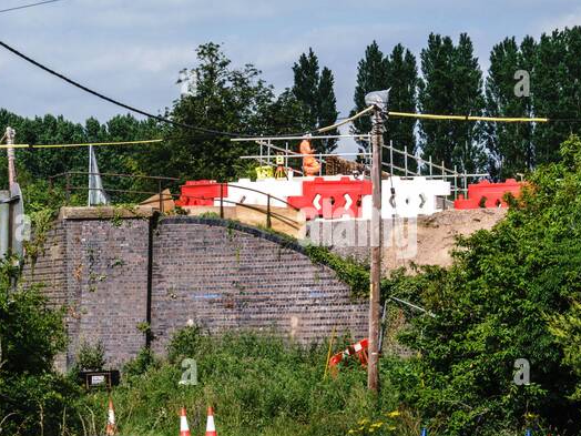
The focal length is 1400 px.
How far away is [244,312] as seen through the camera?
40996 mm

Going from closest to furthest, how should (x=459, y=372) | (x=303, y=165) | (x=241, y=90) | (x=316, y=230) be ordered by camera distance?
(x=459, y=372), (x=316, y=230), (x=303, y=165), (x=241, y=90)

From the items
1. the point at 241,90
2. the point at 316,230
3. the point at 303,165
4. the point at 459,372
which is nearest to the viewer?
the point at 459,372

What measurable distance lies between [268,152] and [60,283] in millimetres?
22187

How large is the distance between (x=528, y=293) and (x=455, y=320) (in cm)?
221

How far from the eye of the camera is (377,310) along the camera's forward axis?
3113 centimetres

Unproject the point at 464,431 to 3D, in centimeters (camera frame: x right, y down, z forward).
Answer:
(345, 423, 2758)

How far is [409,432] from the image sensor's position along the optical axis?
2881cm

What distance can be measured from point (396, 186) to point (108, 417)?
3944cm

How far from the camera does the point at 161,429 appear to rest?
35.9 meters

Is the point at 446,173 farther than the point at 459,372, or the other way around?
the point at 446,173

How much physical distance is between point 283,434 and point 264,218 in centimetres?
1455

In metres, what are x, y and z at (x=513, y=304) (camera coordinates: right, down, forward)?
(4.31, 1.67, 26.82)

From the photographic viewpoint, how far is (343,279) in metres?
38.8

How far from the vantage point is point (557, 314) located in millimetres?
24502

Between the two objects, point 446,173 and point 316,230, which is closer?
point 316,230

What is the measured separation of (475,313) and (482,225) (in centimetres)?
1346

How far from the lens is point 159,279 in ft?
142

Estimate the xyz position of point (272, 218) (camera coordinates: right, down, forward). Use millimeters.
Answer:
(-564, 5, 43934)

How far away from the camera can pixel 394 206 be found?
1683 inches

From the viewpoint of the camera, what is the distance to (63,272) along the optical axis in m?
44.6

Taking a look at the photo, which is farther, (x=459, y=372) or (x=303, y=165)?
(x=303, y=165)

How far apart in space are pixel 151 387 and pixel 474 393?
45.8ft
